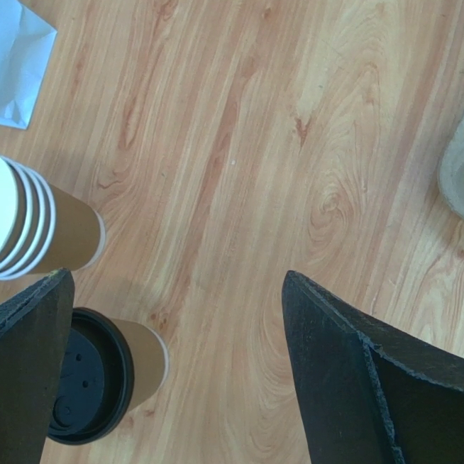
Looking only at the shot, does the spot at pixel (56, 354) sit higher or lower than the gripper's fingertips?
Lower

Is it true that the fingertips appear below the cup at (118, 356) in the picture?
No

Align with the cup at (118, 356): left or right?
Left

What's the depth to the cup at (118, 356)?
0.30 m

